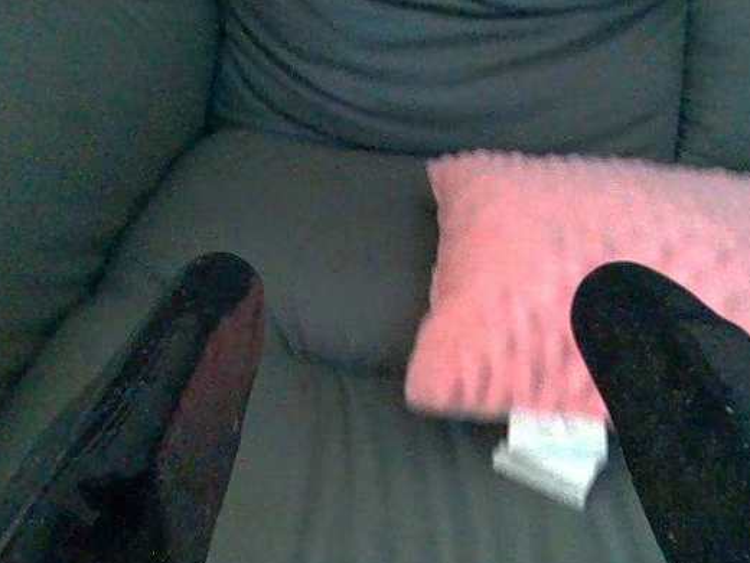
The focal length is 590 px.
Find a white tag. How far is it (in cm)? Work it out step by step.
Pixel: (548, 452)
Endpoints: (536, 489), (566, 419)
Span in pixels = sqrt((566 - 536)^2 + (489 - 419)^2) = 76 px
True span: about 4.0 cm
Distance = focal length * true span / span in pixels = 590 * 4.0 / 76 = 31.1 cm
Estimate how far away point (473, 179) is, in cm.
39.9
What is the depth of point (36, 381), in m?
0.29
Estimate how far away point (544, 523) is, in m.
0.29
